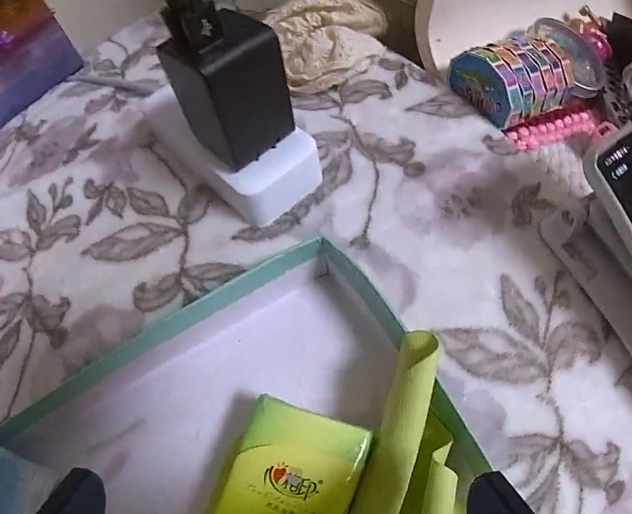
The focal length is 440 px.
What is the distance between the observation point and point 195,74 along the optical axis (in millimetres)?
152

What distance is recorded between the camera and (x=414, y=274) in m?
0.202

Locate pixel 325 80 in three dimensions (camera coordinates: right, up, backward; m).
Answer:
(0.007, 0.110, -0.254)

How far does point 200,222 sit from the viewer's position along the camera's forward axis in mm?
228

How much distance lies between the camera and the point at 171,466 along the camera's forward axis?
0.165 m

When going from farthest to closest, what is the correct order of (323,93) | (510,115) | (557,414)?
(323,93) > (510,115) > (557,414)

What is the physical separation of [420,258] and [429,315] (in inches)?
1.14

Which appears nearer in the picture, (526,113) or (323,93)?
(526,113)

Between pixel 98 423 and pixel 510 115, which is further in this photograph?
pixel 510 115

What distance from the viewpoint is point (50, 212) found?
24.7cm

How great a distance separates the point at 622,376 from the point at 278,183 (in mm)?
192

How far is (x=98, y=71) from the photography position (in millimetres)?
323

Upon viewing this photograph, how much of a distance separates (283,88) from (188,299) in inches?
4.31

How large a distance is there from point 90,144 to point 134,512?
9.47 inches

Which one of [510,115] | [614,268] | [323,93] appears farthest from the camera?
[323,93]

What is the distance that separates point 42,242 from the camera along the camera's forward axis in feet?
0.775

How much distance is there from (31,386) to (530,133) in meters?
0.335

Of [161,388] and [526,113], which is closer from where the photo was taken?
[161,388]

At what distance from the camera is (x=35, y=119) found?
306 millimetres

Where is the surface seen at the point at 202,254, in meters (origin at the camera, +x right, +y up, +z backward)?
(-0.057, 0.002, -0.218)

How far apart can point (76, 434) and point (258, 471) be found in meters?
0.102

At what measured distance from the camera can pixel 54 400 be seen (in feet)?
0.533

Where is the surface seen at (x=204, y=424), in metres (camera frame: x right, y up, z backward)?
(-0.048, -0.071, -0.173)
